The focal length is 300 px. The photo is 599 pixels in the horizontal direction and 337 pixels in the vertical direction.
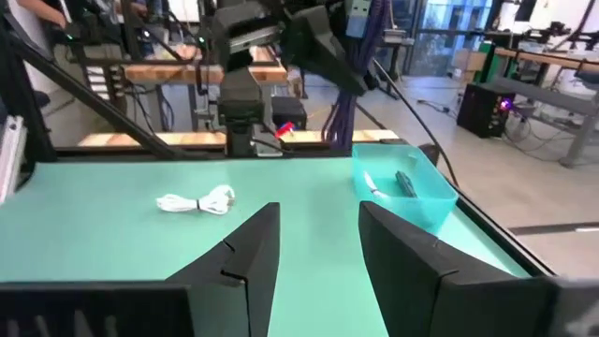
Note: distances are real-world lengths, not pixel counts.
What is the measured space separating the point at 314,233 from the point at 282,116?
156.8cm

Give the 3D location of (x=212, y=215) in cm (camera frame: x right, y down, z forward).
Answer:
(-12.4, 7.4, 44.5)

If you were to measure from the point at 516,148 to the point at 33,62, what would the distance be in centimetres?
338.5

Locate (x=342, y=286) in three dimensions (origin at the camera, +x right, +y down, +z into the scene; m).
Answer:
(0.051, 0.139, 0.346)

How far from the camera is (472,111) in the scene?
10.231 feet

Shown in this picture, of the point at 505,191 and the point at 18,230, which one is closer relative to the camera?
the point at 18,230

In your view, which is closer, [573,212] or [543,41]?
[573,212]

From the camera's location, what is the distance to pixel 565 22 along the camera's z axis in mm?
3172

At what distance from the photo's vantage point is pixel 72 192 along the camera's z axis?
47.4 centimetres

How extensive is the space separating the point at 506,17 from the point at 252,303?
4.754 metres

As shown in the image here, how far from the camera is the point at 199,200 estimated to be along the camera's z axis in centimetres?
45.3

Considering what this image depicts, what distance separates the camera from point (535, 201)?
6.629 feet

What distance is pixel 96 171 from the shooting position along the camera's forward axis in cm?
52.9

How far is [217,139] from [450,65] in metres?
4.984

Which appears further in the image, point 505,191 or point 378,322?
point 505,191

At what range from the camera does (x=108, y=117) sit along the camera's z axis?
519mm

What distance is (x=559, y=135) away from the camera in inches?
116.15
